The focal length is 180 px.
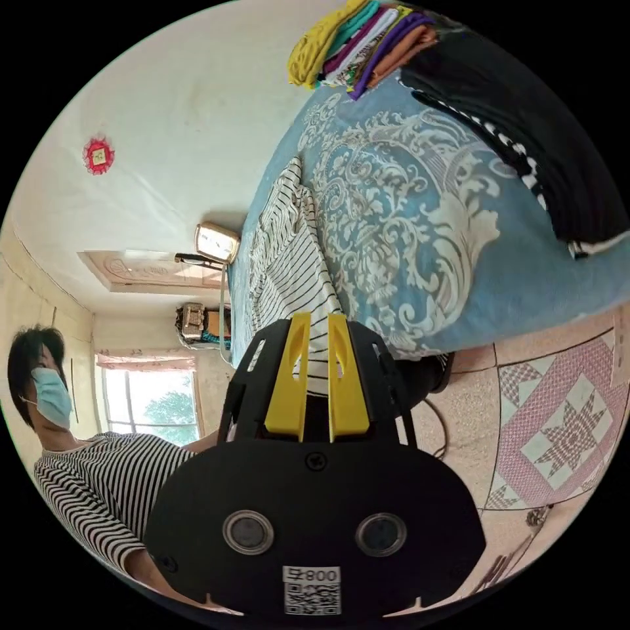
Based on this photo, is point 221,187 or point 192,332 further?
point 192,332

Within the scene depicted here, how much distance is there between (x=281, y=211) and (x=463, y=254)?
587 mm

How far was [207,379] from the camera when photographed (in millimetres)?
3310

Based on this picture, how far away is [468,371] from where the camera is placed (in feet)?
1.79

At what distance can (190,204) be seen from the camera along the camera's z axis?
1024mm

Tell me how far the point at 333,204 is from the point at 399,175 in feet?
0.53

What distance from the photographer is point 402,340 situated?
0.22m

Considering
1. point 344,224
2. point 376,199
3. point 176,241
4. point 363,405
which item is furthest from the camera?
point 176,241

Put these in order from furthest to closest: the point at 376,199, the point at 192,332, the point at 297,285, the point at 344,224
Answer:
1. the point at 192,332
2. the point at 297,285
3. the point at 344,224
4. the point at 376,199

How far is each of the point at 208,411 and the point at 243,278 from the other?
3382 millimetres

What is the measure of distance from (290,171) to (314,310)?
0.52 metres

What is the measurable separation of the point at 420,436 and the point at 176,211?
214.8cm

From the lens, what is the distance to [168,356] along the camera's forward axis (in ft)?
9.81

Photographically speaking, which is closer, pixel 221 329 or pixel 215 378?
pixel 221 329

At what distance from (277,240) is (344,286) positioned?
1.261ft

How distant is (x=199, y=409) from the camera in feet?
10.18

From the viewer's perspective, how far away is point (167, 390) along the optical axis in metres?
2.96

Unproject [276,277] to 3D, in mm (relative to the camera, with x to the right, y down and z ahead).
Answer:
(-115, -135, 555)

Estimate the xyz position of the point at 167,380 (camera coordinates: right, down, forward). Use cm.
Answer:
(-304.2, 123.2, 300.2)

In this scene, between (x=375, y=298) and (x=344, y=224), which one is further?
(x=344, y=224)

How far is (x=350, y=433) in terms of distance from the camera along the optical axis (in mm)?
59

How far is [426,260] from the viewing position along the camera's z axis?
0.549 feet

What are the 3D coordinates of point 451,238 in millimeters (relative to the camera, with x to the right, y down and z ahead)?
(134, -80, 140)
